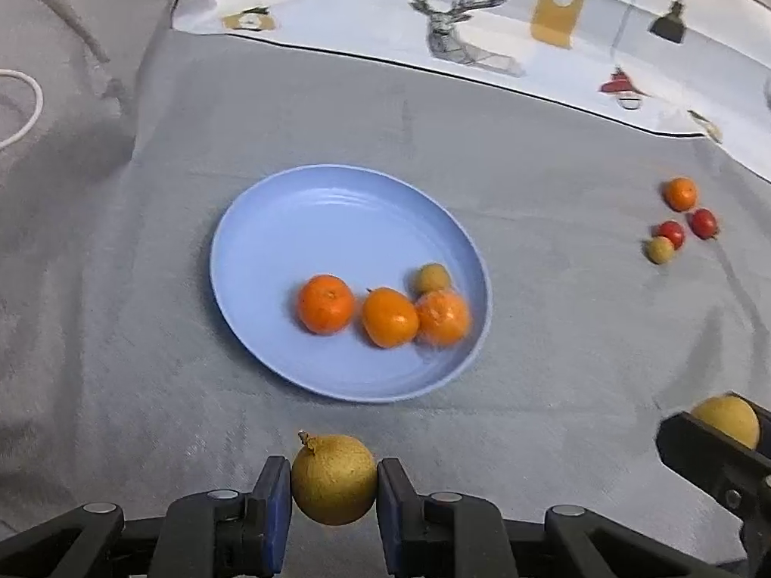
Width-wise, the blue plate comes in at 19.6 cm.
In terms of distance to the camera, between the blue plate and the grey cloth at (1,356) the larger belongs to the blue plate.
The scene depth at the yellow-green fruit at (334,483) is 13.6 cm.
